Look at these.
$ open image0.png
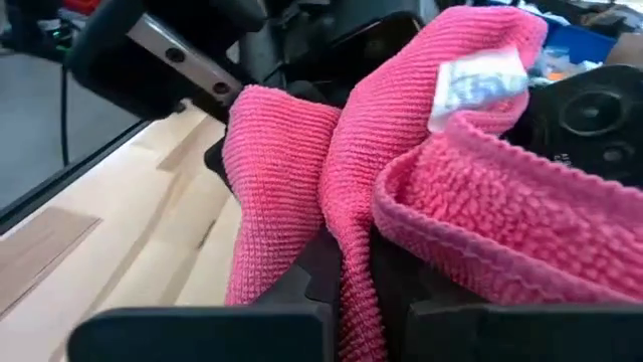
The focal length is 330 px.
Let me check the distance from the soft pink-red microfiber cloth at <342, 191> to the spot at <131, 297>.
7.5 in
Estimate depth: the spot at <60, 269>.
8.3 in
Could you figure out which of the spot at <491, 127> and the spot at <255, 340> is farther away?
The spot at <491, 127>
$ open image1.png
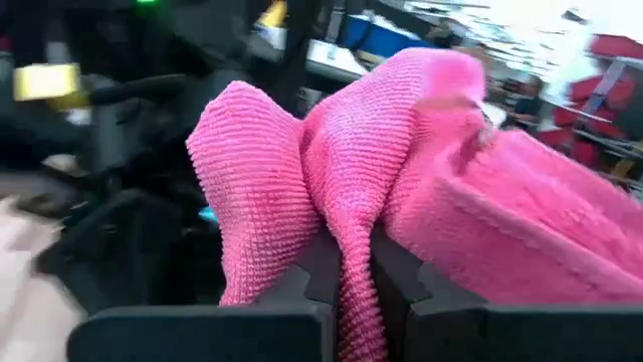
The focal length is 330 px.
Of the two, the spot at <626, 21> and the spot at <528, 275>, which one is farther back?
The spot at <626, 21>
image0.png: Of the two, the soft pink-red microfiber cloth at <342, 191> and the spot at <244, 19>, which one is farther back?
The spot at <244, 19>
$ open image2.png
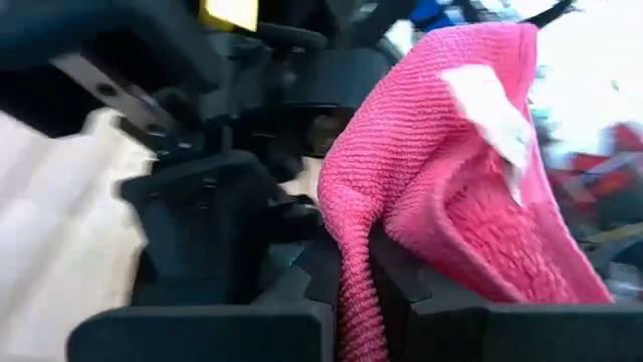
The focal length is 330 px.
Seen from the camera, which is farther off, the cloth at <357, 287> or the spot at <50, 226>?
The spot at <50, 226>
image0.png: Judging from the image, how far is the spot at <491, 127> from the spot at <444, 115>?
0.5 in
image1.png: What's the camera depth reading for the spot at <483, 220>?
3.2 in
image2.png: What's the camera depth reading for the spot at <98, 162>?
12.5 in
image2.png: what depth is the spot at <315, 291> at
2.4 in
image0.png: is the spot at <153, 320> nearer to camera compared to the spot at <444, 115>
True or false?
True
